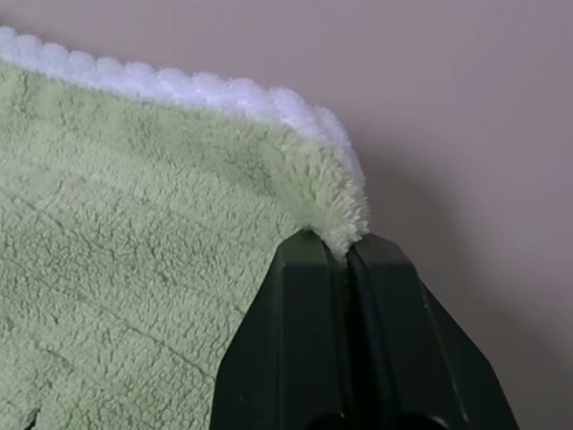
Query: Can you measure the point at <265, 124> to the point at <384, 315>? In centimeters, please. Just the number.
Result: 4.1
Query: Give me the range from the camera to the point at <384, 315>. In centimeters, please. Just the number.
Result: 6.9
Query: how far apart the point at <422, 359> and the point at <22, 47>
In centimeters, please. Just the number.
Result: 11.6
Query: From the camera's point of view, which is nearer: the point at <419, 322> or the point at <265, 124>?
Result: point at <419, 322>
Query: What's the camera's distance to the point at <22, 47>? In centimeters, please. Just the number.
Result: 12.7
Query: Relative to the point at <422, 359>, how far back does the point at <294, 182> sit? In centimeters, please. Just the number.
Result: 2.7
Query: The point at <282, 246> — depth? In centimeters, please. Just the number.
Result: 8.0
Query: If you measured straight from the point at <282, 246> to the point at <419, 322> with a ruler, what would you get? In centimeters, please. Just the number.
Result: 2.2
